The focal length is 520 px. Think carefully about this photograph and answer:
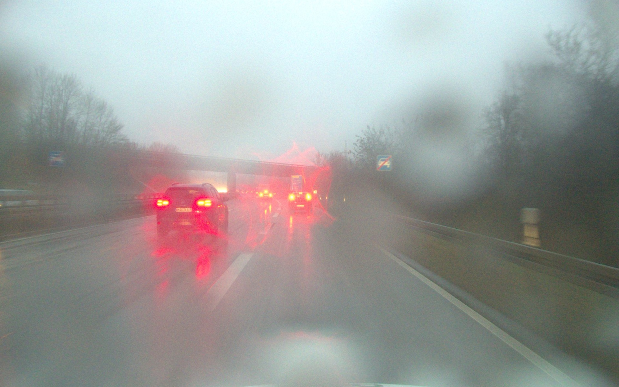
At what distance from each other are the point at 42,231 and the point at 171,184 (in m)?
9.98

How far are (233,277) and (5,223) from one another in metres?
12.8

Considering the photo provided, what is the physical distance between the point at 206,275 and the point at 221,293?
7.40 metres

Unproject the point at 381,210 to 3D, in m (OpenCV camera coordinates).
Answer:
(3.04, 0.67, 21.90)

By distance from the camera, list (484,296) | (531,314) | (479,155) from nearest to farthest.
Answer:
(531,314) → (484,296) → (479,155)

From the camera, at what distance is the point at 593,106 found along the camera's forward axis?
1957 centimetres

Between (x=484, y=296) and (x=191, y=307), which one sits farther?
(x=484, y=296)

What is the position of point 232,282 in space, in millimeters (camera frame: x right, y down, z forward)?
(-1290, 1415, 8768)

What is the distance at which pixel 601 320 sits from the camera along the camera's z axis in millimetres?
6096

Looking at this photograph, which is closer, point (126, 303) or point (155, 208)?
point (126, 303)

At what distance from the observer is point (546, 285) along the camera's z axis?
305 inches

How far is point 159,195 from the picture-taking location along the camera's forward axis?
48.5 ft

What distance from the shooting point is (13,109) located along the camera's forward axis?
69.4ft

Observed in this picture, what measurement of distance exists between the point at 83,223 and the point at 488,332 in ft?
65.7

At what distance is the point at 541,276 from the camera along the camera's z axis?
7818 mm

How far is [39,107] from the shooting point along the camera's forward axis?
20.7 m

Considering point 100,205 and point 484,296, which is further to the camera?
point 100,205

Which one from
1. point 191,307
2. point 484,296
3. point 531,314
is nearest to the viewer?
point 531,314

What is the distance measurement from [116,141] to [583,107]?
759 inches

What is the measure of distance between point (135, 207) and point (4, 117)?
1022cm

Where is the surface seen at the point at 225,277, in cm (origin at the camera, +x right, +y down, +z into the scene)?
(-143, 136, 886)

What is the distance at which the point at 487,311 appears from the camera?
7.36 meters

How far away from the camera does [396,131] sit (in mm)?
21724
